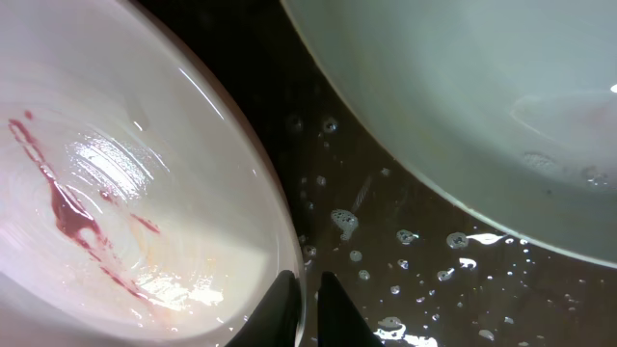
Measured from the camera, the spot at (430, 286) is 0.10 m away.
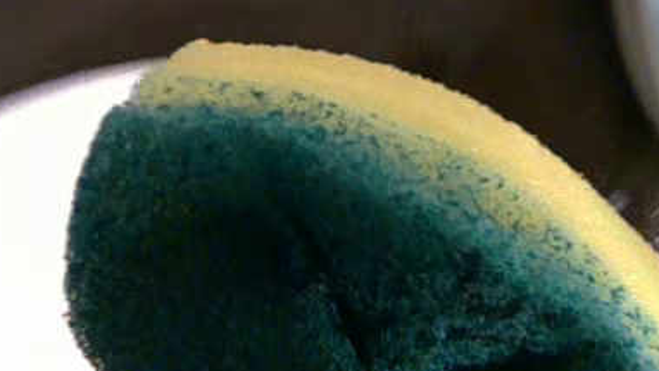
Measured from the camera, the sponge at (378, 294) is 0.07 m away.
